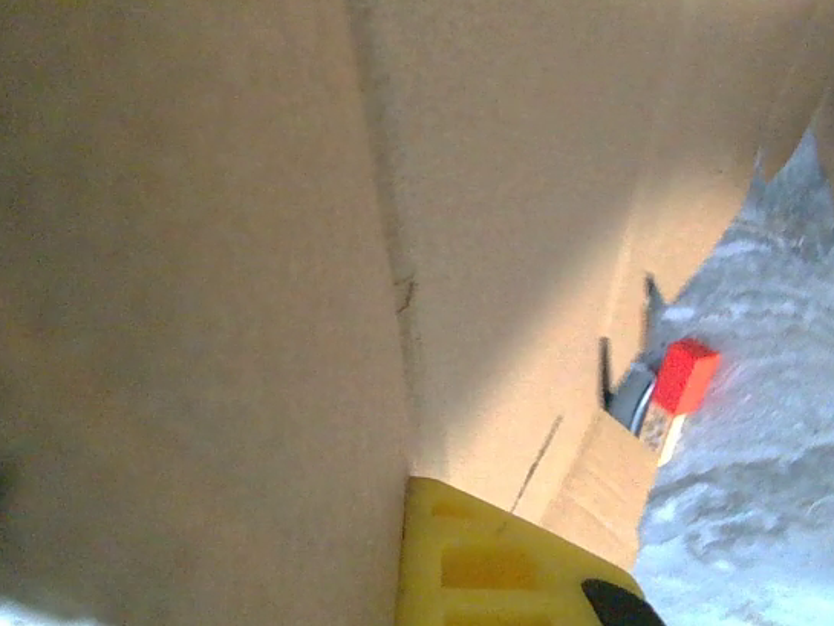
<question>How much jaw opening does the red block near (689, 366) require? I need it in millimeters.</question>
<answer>41 mm</answer>
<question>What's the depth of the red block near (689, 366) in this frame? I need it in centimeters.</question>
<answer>50.0 cm</answer>
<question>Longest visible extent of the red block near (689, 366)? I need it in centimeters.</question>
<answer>6.5 cm</answer>
